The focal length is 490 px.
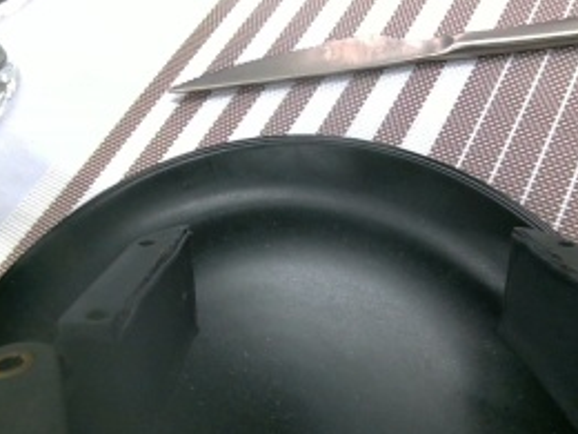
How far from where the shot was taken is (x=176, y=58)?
0.785 feet

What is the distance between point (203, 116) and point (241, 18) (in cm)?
6.2

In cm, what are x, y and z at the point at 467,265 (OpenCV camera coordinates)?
(5.4, 1.5, 14.2)

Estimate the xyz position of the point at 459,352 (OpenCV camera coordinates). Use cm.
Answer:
(4.9, 3.9, 13.7)

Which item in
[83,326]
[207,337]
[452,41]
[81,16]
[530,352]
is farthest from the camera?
[81,16]

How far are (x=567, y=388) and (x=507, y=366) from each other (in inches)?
2.14

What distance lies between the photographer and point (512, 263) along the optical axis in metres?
0.09

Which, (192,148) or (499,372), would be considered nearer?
(499,372)

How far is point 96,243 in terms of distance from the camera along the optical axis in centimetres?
17.0

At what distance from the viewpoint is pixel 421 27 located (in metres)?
0.21

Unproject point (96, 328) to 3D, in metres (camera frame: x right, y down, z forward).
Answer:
(-0.026, 0.015, 0.066)

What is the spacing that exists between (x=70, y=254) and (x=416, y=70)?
6.02 inches

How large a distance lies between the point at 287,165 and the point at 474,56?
0.10m

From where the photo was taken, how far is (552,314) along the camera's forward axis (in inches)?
3.24

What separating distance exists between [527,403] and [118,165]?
0.587 feet

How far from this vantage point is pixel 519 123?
0.18m

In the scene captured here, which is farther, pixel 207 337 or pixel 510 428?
pixel 207 337

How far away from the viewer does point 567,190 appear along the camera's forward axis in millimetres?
162

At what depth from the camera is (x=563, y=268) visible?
3.19 inches

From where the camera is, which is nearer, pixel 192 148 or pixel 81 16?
pixel 192 148

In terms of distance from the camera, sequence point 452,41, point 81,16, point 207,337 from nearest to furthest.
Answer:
point 207,337
point 452,41
point 81,16

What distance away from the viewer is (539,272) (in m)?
0.09

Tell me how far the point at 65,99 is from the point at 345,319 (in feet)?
0.60
